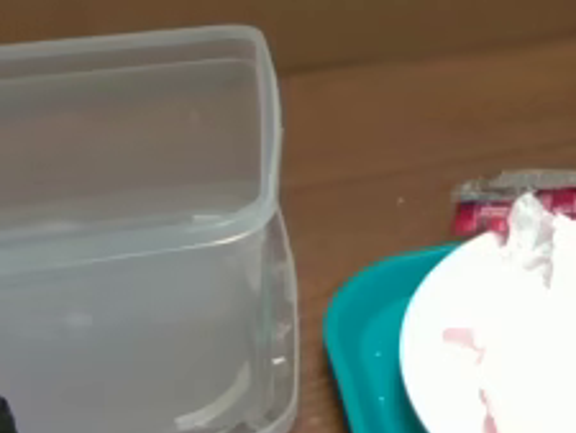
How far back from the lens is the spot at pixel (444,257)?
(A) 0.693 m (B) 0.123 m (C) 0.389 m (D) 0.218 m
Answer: C
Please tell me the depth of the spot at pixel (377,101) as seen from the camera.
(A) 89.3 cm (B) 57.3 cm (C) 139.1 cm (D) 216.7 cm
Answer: B
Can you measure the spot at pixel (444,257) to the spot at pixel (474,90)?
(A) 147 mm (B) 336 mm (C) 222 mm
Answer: C
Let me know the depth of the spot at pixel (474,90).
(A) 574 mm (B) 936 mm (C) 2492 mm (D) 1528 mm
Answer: A
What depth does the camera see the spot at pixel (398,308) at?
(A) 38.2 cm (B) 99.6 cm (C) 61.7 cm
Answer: A
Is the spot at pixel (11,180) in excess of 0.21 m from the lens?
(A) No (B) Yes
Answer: B
